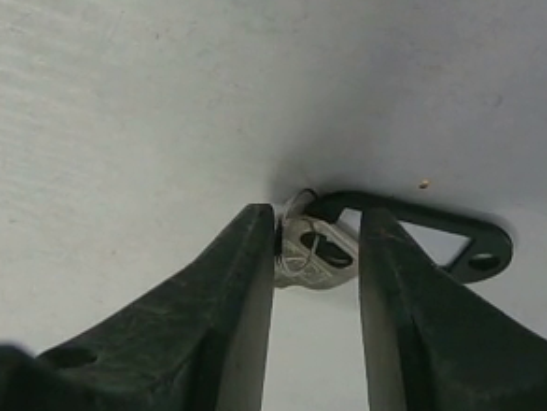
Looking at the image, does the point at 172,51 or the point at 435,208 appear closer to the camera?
the point at 172,51

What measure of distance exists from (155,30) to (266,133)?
30 mm

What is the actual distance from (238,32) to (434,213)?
0.061 meters

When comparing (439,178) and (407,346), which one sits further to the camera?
(439,178)

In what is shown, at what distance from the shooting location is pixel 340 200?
156mm

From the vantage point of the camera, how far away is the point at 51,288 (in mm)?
190

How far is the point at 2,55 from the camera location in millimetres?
134

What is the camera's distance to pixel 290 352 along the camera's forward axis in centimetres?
20.8

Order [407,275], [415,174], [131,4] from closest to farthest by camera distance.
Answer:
1. [407,275]
2. [131,4]
3. [415,174]

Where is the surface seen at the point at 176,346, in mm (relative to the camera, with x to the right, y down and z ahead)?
(-10, 14, 80)

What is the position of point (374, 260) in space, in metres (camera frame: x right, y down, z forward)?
(0.015, 0.008, 0.112)

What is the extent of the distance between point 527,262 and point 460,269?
17mm

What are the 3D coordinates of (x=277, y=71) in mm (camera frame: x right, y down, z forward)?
(1, -25, 134)

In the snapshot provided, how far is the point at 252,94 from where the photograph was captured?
0.138 meters

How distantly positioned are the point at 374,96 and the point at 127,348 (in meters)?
0.076

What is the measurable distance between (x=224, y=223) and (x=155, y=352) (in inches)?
3.56

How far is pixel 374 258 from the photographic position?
4.45 inches

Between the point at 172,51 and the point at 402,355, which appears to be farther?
the point at 172,51

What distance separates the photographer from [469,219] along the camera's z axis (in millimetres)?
161

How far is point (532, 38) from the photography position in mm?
124

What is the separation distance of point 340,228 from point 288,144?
0.025 metres

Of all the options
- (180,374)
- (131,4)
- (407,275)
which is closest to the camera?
(180,374)

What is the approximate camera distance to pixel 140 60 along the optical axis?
0.133 meters
